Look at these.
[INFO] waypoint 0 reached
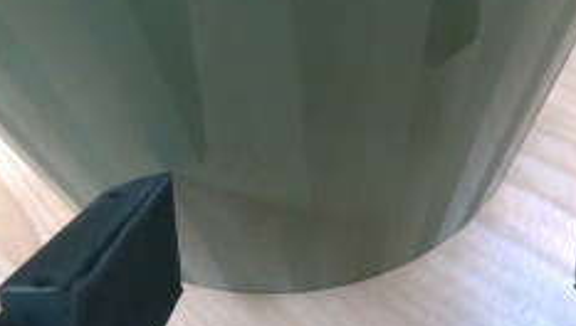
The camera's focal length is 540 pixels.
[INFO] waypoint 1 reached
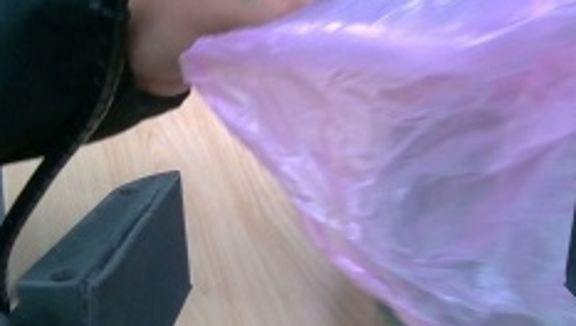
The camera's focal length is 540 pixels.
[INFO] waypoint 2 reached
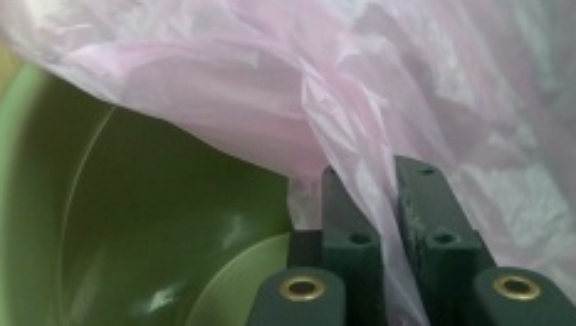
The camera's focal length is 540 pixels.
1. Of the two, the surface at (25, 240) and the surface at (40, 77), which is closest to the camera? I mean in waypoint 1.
the surface at (40, 77)
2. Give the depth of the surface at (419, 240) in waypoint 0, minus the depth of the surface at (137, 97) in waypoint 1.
-12.4 centimetres
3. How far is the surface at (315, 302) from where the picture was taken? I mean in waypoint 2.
6.9 centimetres
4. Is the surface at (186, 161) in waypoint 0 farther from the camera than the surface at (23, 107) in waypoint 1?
no
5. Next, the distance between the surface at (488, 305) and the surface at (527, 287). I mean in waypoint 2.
0.9 centimetres
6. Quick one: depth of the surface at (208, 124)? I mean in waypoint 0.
8.2 centimetres
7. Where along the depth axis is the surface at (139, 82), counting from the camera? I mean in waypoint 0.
8.8 centimetres
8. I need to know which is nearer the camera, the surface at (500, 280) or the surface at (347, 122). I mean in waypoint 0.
the surface at (347, 122)
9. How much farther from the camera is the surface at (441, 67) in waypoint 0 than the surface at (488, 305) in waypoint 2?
2.2 centimetres
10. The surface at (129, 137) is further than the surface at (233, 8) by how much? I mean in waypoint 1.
31.0 centimetres
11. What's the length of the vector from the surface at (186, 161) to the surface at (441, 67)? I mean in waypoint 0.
4.5 centimetres
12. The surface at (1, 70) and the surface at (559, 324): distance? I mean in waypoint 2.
40.2 centimetres
